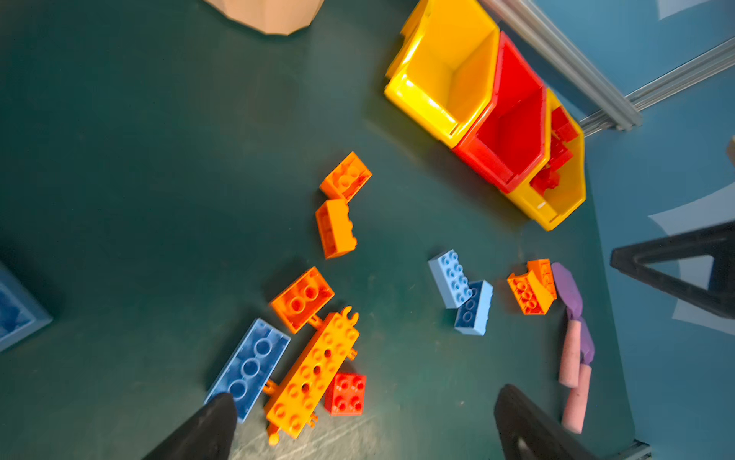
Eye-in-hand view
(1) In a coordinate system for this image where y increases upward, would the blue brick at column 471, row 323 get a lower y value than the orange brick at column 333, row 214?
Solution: yes
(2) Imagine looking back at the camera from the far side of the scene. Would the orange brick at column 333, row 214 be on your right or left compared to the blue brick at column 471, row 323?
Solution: right
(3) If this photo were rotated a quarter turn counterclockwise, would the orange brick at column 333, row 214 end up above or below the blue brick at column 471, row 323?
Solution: below
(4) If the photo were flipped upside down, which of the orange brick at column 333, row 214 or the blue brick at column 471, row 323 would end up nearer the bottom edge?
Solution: the orange brick
